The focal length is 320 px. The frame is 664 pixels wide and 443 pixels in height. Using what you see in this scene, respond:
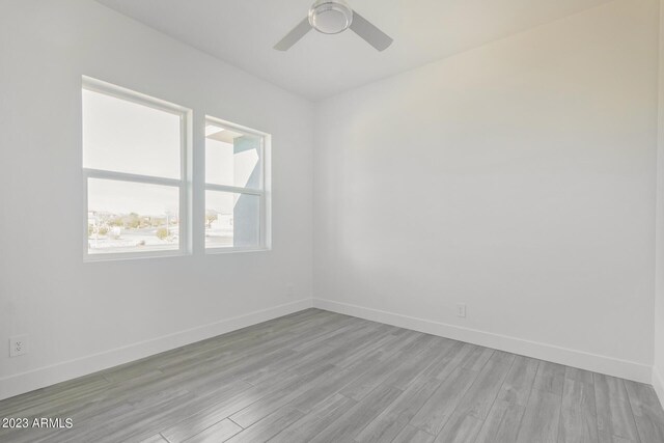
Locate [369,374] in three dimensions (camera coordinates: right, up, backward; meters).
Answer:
(0.29, -1.18, -2.47)

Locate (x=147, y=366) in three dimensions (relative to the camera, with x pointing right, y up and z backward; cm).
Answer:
(-149, -117, -258)

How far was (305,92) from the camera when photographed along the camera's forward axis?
13.8 feet

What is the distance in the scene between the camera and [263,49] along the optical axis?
3.17 m

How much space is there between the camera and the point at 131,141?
2.82 metres

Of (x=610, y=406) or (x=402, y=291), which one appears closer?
(x=610, y=406)

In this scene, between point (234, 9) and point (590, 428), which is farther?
point (234, 9)

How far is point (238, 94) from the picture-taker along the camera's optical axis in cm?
355

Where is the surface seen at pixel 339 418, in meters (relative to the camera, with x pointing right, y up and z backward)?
(0.05, -1.18, -1.90)

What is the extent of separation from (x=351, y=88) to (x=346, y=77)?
32 cm

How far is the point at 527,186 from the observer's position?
2850 millimetres

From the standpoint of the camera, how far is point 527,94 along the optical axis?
285cm

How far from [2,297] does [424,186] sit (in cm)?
357

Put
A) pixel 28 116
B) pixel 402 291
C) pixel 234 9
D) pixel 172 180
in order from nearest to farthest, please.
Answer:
1. pixel 28 116
2. pixel 234 9
3. pixel 172 180
4. pixel 402 291

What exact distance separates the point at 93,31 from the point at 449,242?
361cm

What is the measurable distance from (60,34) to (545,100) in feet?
12.7

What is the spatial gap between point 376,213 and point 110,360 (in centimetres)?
292

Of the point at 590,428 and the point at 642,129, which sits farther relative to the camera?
the point at 642,129

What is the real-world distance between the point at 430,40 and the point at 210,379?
3461mm

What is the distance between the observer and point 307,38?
9.81 feet

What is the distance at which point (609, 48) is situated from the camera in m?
2.50

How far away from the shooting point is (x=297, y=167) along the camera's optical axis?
429cm

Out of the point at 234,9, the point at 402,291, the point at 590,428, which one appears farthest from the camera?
the point at 402,291
